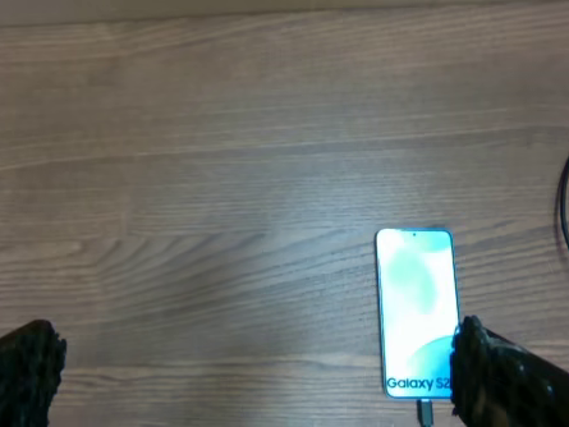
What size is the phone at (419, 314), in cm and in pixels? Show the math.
True size ≈ 15.8 cm
Endpoints: (414, 228), (424, 398)
Size in the image = √((424 − 414)² + (398 − 228)²) = 170 px
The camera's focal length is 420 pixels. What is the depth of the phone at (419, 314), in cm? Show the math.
Distance from the camera = focal length × true size / size in the image = 420 × 15.8 / 170 = 39.0 cm
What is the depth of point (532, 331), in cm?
40.2
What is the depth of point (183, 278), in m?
0.415
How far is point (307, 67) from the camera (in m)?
0.466
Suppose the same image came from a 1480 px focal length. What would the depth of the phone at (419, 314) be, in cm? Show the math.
Distance from the camera = focal length × true size / size in the image = 1480 × 15.8 / 170 = 137.6 cm
